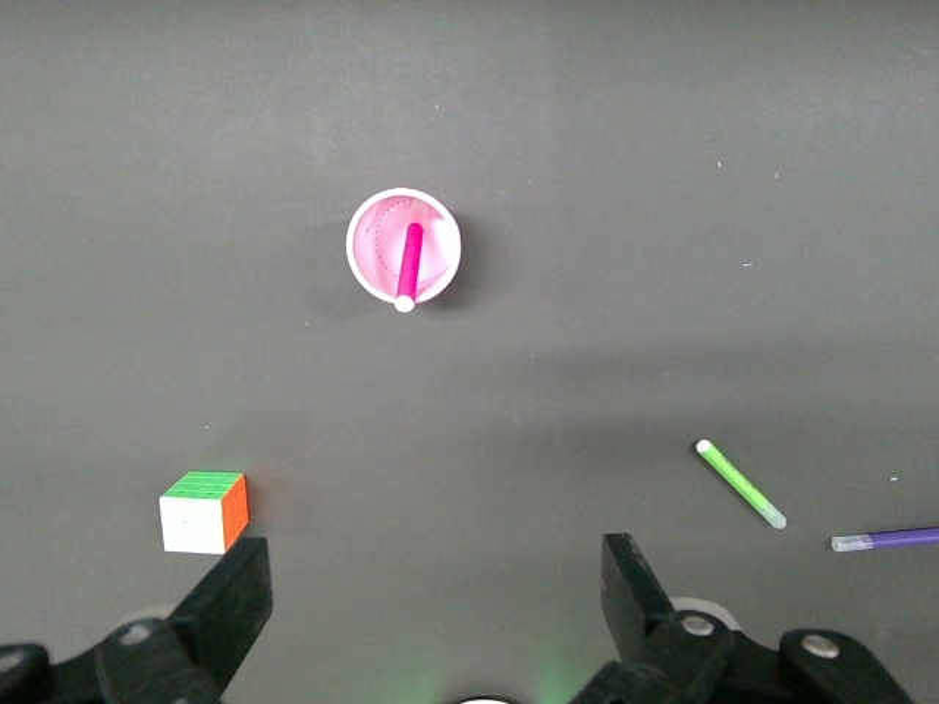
Query: Do the fingers need to come up or go down in the wrist cam's view to aim at the pink marker seen at 405,297?
Result: Up.
Query: What lateral correction lines the TCP up with the pink cup seen at 379,257, in inches?
Result: Left 3.2 inches.
Query: What depth does the camera see the pink cup seen at 379,257 at, in inches?
Result: ~21.2 inches.
Query: Approach-axis distance from fingertips to the pink marker seen at 405,297, please. In inches, please.
Result: ~11.2 inches.
